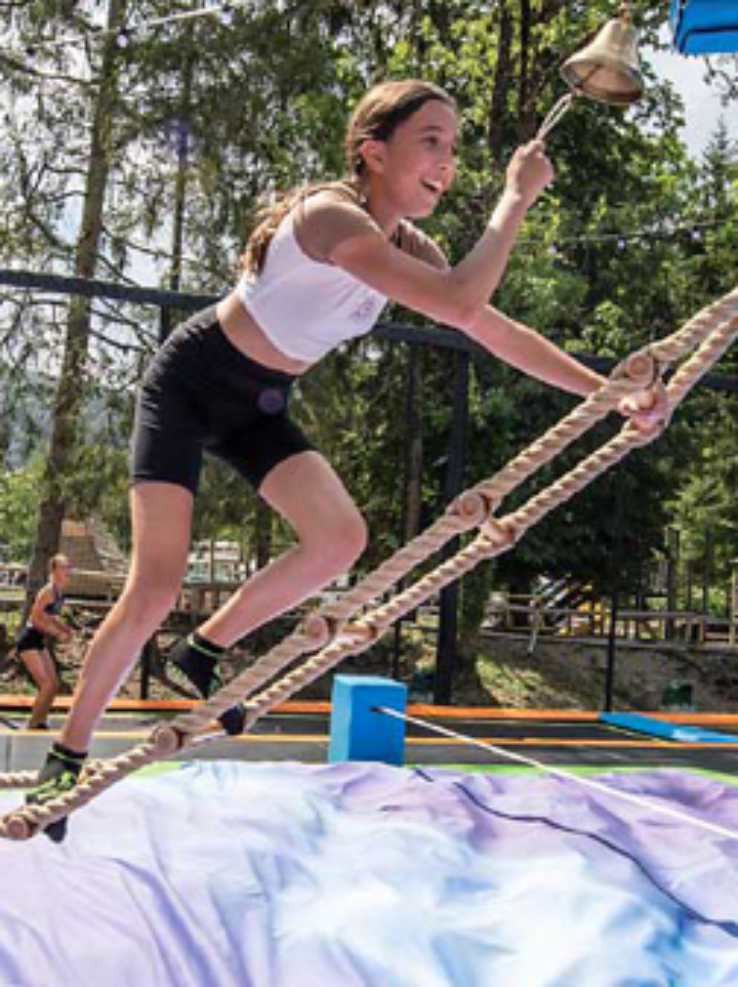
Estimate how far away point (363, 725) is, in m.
3.238
